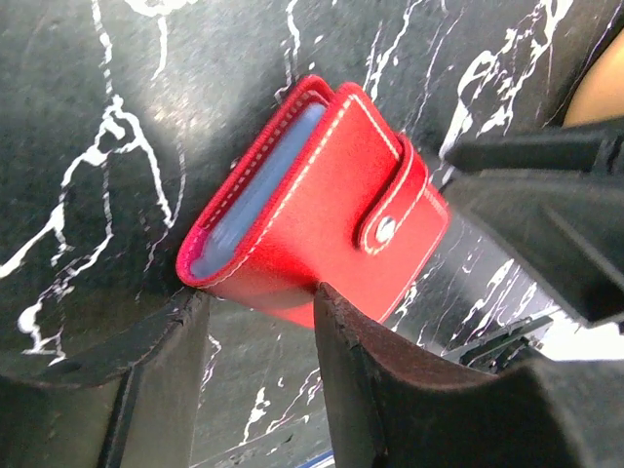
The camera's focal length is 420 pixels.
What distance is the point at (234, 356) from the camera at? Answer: 179mm
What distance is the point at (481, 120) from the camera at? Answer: 204mm
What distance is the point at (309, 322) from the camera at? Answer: 165mm
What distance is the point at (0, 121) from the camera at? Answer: 83mm
